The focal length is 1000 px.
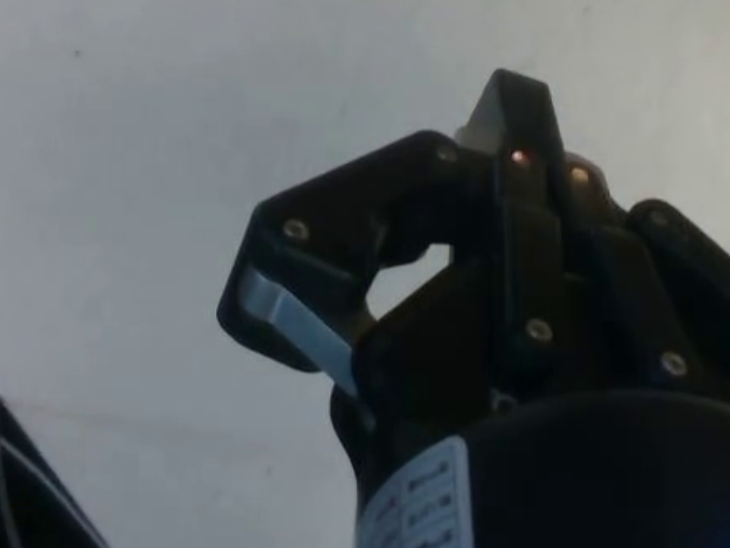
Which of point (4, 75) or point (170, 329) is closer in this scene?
point (4, 75)

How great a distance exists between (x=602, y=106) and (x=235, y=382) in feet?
1.054

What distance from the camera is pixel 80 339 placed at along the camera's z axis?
0.670m

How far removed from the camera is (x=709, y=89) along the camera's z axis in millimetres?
489

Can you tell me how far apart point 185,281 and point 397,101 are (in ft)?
0.632

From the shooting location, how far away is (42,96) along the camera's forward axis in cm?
52.8

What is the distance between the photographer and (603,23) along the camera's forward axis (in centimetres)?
46.8

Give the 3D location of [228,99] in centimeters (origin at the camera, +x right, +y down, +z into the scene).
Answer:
(-7.0, -9.0, 51.8)

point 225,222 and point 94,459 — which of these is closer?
point 225,222

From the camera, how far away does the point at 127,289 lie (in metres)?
0.631

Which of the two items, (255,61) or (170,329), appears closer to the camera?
(255,61)

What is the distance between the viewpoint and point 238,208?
574 mm

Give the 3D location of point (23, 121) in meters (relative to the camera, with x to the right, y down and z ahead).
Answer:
(-0.182, -0.082, 0.541)

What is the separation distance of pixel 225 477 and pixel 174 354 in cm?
14.8

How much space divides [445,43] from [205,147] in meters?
0.145

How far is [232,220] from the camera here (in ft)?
1.904

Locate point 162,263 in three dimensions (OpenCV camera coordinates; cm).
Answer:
(-12.3, -0.7, 61.1)

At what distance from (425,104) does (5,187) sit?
24.7cm

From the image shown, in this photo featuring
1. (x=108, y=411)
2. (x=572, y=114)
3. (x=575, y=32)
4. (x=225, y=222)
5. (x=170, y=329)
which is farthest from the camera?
(x=108, y=411)

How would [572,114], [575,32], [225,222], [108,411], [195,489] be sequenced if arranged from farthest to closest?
[195,489] → [108,411] → [225,222] → [572,114] → [575,32]

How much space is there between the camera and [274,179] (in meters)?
0.554

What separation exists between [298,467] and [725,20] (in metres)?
0.451

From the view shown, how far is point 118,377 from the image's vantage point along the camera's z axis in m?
0.696
